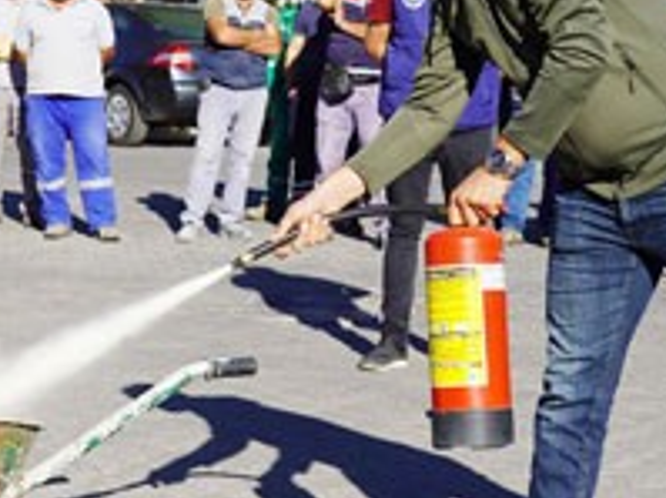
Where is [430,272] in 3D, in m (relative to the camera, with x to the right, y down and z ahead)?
(0.26, 0.06, 5.90)

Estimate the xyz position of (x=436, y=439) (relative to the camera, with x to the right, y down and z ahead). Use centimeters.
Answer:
(27, 51, 590)

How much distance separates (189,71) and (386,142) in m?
18.4

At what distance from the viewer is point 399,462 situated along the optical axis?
8495mm

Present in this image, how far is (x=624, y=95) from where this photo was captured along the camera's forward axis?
5758 millimetres

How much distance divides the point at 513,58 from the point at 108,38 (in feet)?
34.0

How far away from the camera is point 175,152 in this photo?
24172 mm

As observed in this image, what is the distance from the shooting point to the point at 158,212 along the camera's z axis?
1781 cm

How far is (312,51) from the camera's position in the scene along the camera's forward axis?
1508 centimetres

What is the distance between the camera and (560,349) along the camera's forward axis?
20.0ft

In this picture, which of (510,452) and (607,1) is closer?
(607,1)

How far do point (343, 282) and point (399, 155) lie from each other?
787 centimetres

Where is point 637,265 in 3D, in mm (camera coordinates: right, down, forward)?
(822, 45, 6064)

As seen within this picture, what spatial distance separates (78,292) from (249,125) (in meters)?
3.18

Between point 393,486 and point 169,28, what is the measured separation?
1730 centimetres

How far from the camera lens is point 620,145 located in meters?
5.79

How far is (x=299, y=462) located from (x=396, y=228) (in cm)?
240

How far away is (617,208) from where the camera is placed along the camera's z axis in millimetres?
5948

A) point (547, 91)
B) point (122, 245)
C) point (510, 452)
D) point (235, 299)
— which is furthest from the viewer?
point (122, 245)

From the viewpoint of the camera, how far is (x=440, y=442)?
5896 millimetres

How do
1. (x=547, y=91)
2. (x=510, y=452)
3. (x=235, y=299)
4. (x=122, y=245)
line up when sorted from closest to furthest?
(x=547, y=91) < (x=510, y=452) < (x=235, y=299) < (x=122, y=245)

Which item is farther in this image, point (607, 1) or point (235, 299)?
point (235, 299)

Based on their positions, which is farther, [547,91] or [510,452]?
[510,452]
